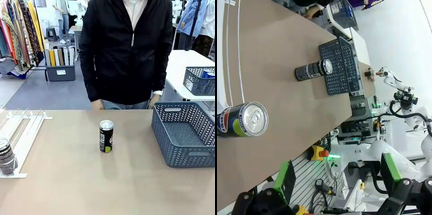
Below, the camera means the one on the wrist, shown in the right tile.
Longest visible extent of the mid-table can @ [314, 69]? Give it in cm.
14.9
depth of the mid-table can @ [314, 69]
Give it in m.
0.551
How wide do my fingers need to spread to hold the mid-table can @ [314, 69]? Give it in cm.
5.4
